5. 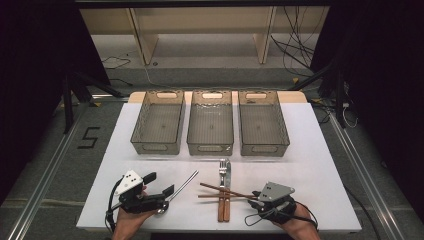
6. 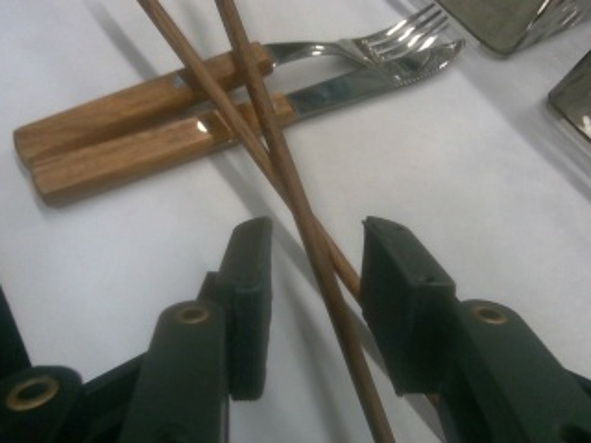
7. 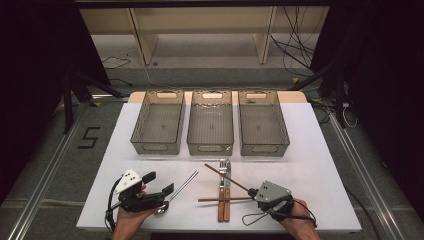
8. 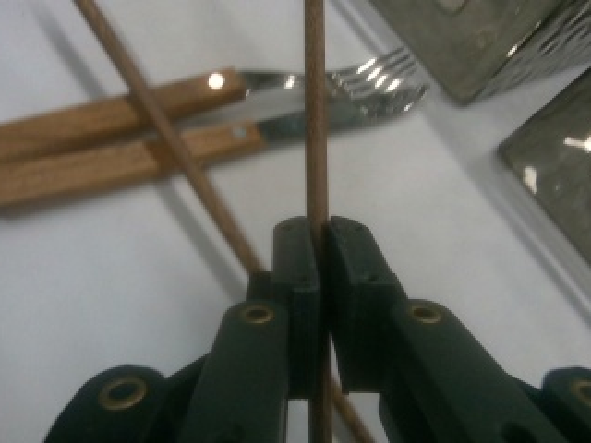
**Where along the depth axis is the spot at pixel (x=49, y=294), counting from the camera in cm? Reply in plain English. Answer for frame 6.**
From the lens, the spot at pixel (x=49, y=294) is about 12.2 cm away.

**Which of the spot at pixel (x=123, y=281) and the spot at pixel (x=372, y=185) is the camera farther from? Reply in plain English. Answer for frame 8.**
Between the spot at pixel (x=123, y=281) and the spot at pixel (x=372, y=185), the one lying at greater depth is the spot at pixel (x=372, y=185).

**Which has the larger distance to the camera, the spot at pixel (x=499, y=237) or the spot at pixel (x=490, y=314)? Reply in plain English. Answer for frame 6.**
Comparing the spot at pixel (x=490, y=314) and the spot at pixel (x=499, y=237), the more distant object is the spot at pixel (x=499, y=237).

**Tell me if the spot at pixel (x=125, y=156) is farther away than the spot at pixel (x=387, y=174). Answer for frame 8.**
no

